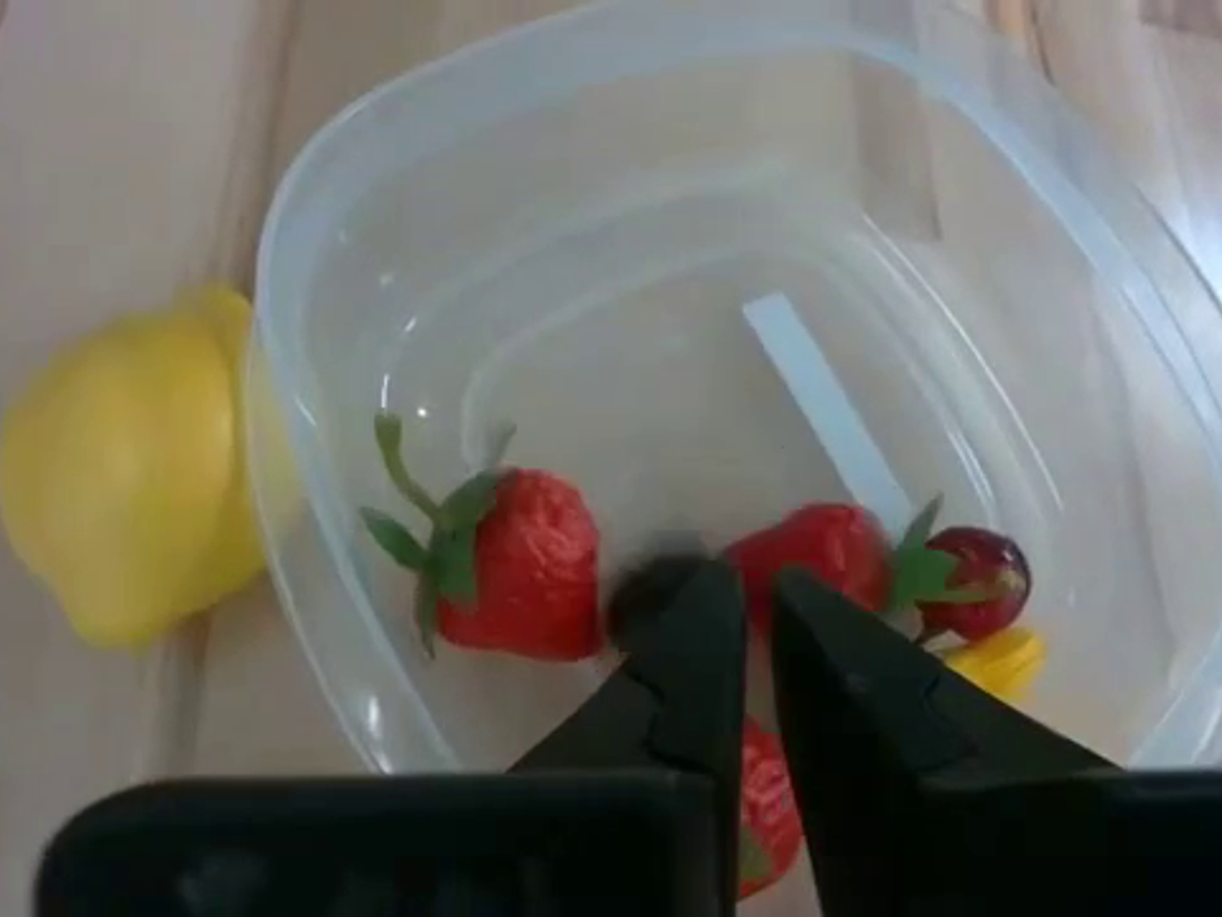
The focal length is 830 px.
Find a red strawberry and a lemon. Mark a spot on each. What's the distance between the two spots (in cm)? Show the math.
Red strawberry: pixel (770, 818), depth ~ 12.2 cm
Lemon: pixel (120, 472), depth ~ 11.7 cm
Offset in the image plane ~ 10.6 cm
Depth offset = 12.2 - 11.7 = 0.5 cm
Straight-line distance = sqrt(offset in the image plane**2 + depth offset**2) = sqrt(10.6**2 + 0.5**2) = 10.6 cm
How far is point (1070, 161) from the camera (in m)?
0.242
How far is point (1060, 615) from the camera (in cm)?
19.0
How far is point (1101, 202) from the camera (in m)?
0.240
